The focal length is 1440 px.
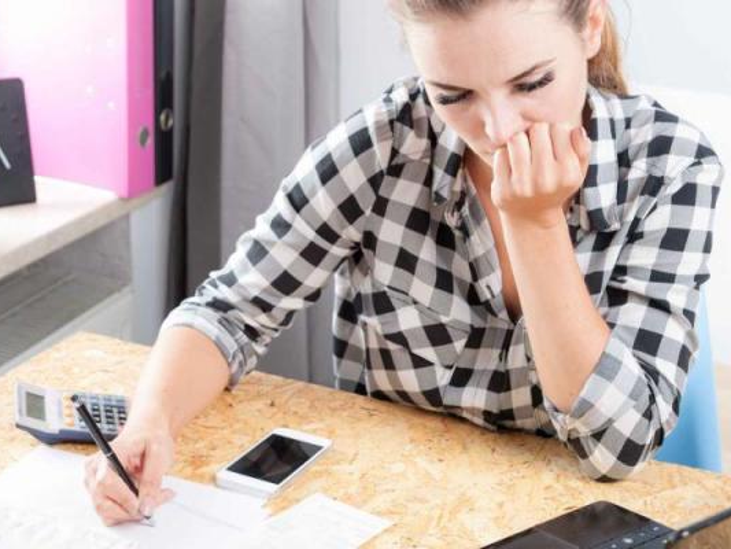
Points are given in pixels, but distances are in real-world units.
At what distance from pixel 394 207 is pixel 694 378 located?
1.23 ft

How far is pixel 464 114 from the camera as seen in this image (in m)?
1.35

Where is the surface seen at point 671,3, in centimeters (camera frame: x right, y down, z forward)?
(48, -43, 229)

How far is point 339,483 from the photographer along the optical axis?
4.38 feet

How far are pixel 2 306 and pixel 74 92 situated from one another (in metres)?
0.34

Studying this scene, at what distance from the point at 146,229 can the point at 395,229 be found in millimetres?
890

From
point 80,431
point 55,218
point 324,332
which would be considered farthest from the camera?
point 324,332

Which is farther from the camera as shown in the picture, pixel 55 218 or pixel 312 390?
pixel 55 218

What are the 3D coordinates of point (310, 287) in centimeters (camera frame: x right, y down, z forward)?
(-6, 1, 158)

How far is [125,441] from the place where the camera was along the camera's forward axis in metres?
1.33

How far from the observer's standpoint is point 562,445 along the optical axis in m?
1.45

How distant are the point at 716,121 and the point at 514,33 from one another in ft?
3.69

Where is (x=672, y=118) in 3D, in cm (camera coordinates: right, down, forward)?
(32, -16, 150)

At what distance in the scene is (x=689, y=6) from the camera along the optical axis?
7.51ft

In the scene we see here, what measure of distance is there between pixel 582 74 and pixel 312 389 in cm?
43

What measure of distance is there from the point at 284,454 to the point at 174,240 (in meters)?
1.12

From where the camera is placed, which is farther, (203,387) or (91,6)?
(91,6)

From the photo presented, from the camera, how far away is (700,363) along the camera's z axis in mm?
1585

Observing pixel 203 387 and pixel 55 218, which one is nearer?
pixel 203 387

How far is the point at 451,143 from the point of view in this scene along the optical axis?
1.51 metres

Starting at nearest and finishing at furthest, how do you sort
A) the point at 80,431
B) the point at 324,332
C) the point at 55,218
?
the point at 80,431 < the point at 55,218 < the point at 324,332

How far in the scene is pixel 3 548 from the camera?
1.18 metres

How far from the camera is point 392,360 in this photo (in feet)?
5.15
